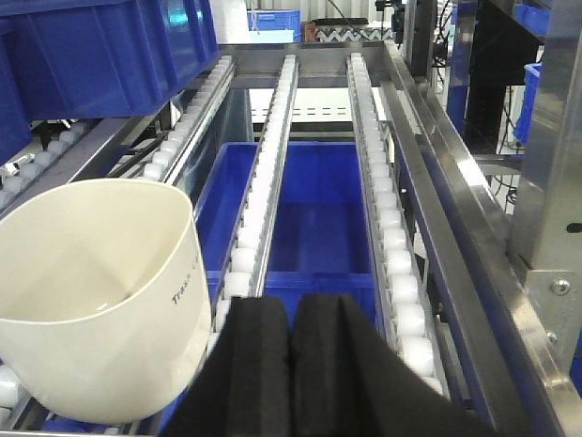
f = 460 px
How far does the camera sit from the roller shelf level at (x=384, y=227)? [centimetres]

Around 46.6 cm.

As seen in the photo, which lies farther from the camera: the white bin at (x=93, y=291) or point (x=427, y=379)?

The white bin at (x=93, y=291) sits farther back.

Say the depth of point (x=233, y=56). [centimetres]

98.0 cm or so.

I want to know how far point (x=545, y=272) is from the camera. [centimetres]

The camera is 35.9 cm from point (x=545, y=272).

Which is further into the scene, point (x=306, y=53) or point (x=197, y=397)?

Point (x=306, y=53), I'd say.

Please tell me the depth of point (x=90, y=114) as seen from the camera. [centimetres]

Maybe 68.4 cm.

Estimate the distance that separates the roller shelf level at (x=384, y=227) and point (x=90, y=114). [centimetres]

Around 47.4 cm, point to point.

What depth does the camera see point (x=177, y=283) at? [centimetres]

Approximately 28.2 cm.

